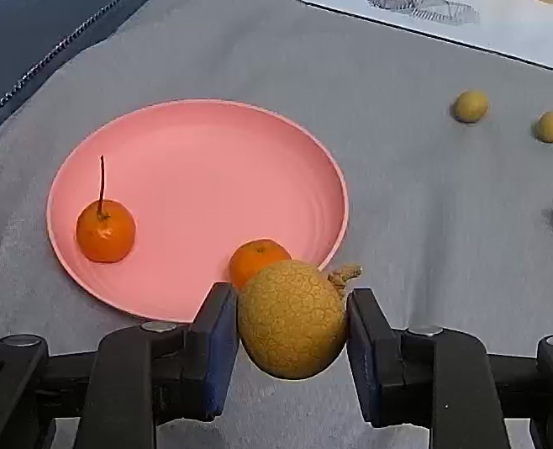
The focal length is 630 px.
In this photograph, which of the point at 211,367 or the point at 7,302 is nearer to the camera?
the point at 211,367

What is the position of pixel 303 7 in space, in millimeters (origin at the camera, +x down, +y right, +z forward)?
(-225, 28, 627)

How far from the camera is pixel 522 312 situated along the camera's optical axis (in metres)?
0.382

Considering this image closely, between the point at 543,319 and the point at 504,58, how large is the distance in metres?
0.309

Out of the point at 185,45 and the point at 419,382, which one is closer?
the point at 419,382

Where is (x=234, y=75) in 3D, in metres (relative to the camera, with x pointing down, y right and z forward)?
(-0.132, -0.038, 0.548)

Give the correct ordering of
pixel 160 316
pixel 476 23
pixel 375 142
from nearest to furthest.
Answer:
1. pixel 160 316
2. pixel 375 142
3. pixel 476 23

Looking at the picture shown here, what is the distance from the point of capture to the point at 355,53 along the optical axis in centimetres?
57.7

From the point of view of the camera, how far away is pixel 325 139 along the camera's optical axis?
1.636ft

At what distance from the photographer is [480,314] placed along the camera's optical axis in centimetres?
38.1

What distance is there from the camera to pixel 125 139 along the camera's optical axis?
463mm

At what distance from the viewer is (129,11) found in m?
0.608

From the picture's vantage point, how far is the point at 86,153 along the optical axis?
0.441m

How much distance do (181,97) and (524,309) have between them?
31.9 cm

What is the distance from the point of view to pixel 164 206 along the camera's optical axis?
433 millimetres

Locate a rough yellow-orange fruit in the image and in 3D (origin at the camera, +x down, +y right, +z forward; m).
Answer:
(292,319), at (0.020, 0.003, 0.128)

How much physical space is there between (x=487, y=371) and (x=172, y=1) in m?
0.610

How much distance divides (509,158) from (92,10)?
39.7 cm
